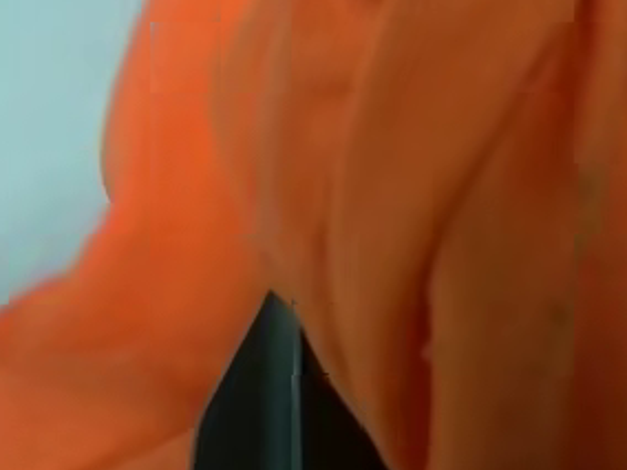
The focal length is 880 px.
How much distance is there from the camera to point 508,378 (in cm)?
8.4

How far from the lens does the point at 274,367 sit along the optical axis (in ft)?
0.245

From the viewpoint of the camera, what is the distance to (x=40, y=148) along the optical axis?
0.228 metres

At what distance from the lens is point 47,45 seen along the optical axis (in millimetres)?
240

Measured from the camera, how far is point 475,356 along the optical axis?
8.4cm

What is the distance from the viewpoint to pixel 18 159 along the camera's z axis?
0.747ft

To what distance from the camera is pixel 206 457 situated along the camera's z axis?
0.071m

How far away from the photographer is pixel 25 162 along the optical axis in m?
0.227
